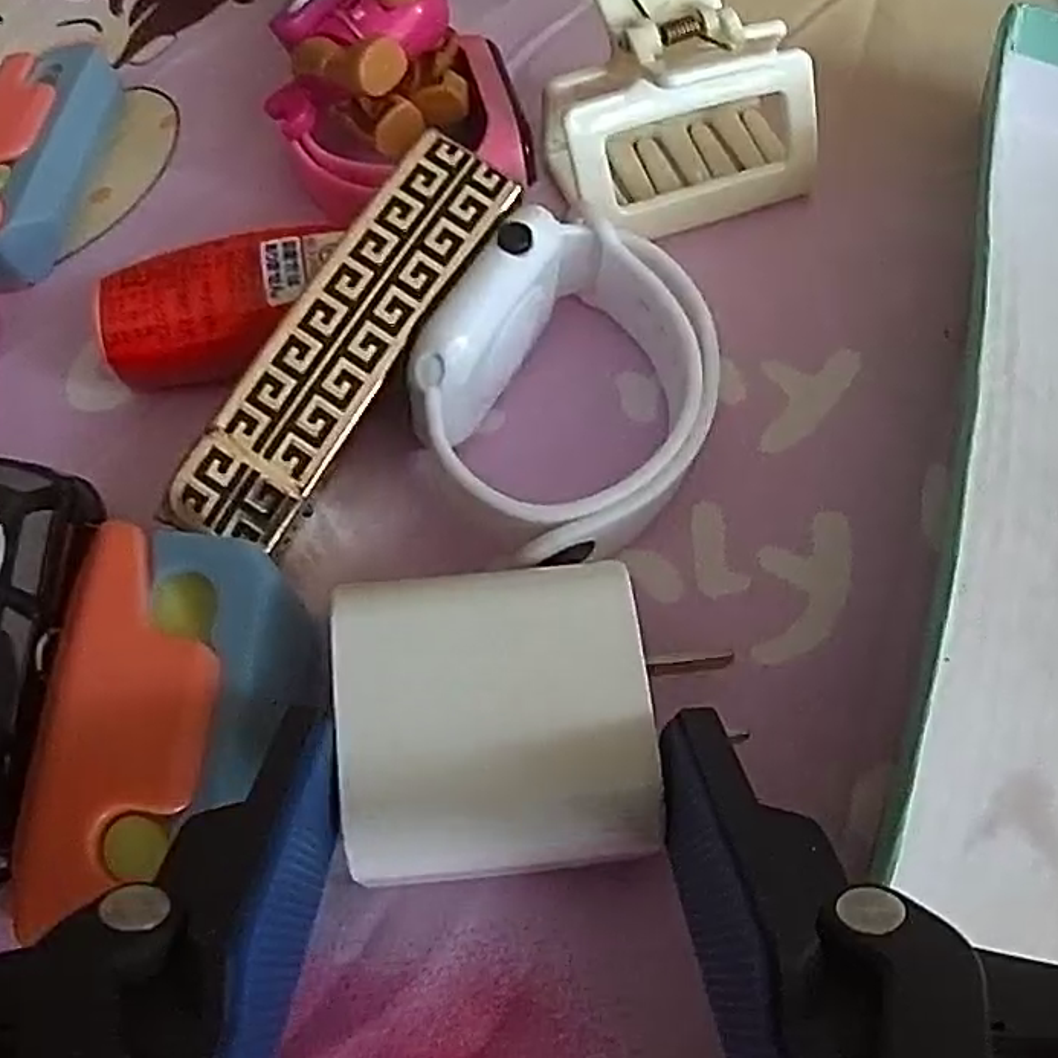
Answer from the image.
Question: If a robot mixed up left and right and fetched what it thought was the right one of the gold patterned bar and the white watch in this image, which would it bring, the white watch or the gold patterned bar?
Answer: the gold patterned bar

Question: Scanning this image right to left, as in Arabic, would you reach the gold patterned bar after or before the centre?
Answer: after

Question: Would the gold patterned bar have a smaller row number than the white watch in an image array where row 0 is the top?
Answer: no

Question: With y pointing up, when moving the mouse from the white watch to the gold patterned bar, is the vertical offset negative or positive?
Answer: negative

